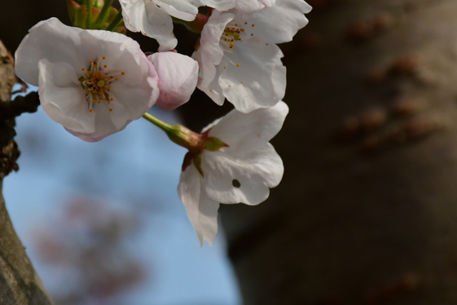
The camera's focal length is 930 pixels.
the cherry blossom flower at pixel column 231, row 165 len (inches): 1.4
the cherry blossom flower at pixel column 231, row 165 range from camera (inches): 8.5
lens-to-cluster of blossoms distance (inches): 7.9
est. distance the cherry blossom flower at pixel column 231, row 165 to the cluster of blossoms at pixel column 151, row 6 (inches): 1.8
